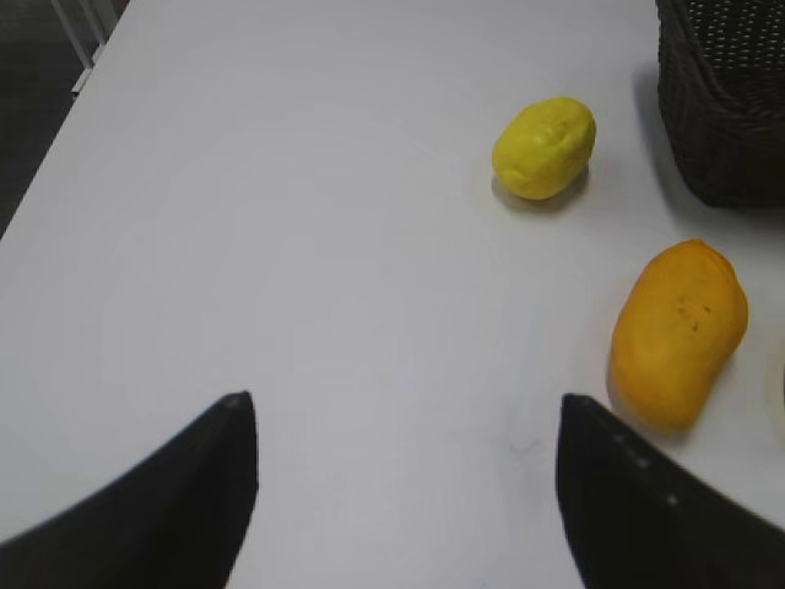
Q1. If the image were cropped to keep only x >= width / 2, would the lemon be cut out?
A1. no

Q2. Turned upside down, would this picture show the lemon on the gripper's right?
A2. no

